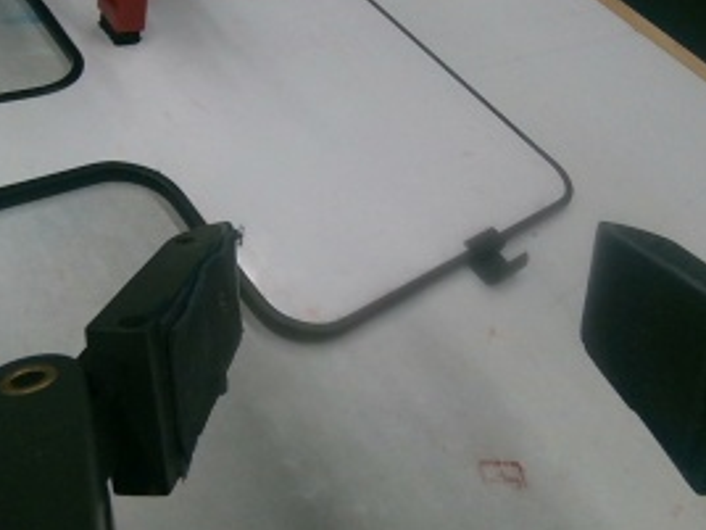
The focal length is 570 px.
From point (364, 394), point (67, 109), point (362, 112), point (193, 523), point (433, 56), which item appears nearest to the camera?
point (193, 523)

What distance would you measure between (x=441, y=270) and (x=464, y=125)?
0.088m

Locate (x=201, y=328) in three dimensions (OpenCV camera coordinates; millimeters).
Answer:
(-22, 9, 83)

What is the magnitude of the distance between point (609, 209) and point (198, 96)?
0.590 feet

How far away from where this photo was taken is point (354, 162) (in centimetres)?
21.2

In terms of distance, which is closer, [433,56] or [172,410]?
[172,410]

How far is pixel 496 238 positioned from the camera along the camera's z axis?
20.6 centimetres

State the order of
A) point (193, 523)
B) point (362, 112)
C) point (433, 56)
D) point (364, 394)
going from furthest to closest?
point (433, 56)
point (362, 112)
point (364, 394)
point (193, 523)

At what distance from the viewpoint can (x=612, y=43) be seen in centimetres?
37.4

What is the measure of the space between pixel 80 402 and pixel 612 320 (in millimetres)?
82

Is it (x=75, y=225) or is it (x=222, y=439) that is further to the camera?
(x=75, y=225)

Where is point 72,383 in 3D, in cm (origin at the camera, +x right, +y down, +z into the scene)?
(-3.3, 1.4, 6.8)

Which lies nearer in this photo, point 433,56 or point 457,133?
point 457,133

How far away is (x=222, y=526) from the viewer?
0.128 meters

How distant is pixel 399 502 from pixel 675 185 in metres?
0.227

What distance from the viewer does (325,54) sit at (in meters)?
0.251

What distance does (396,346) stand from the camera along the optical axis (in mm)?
171

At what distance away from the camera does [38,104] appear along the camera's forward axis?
18.2 centimetres

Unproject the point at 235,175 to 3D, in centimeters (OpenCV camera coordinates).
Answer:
(-3.9, -3.0, 19.0)

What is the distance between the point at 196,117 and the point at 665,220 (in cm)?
21.0

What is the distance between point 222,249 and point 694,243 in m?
0.237

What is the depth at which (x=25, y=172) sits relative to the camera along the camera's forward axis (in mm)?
165

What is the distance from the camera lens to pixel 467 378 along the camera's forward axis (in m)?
0.172
